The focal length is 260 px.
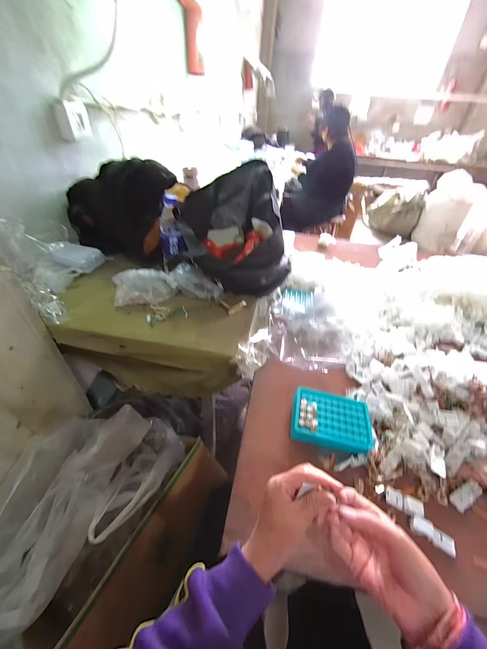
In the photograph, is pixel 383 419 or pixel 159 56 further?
pixel 159 56

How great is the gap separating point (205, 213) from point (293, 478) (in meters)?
0.768

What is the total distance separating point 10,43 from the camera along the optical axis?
0.627m

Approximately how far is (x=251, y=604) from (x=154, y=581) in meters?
0.397

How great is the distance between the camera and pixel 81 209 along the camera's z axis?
0.836 m

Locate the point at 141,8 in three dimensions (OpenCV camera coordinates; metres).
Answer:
(-0.434, -1.345, 1.115)

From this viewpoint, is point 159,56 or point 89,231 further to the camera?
point 159,56

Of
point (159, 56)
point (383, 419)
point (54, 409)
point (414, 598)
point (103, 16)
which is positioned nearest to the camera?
point (414, 598)

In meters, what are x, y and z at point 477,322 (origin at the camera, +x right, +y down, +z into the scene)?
(0.692, -0.007, 0.776)

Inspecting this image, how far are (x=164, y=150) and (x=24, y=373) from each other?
1368 mm

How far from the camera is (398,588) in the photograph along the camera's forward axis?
26.1 centimetres

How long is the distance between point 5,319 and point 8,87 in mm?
600

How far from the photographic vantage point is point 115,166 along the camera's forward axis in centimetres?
77.8

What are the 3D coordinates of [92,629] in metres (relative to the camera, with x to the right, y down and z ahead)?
(-0.259, 0.526, 0.451)

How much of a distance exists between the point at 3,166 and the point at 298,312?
2.774 feet

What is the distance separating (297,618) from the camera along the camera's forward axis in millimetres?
650

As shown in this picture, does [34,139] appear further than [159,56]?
No

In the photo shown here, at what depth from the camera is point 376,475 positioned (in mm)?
420

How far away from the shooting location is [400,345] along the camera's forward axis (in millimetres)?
607

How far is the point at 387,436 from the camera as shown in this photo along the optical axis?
455 millimetres

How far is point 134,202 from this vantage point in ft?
2.759

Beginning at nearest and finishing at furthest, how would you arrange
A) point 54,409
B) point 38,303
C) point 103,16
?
point 38,303 → point 54,409 → point 103,16

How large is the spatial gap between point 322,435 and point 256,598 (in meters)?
0.228
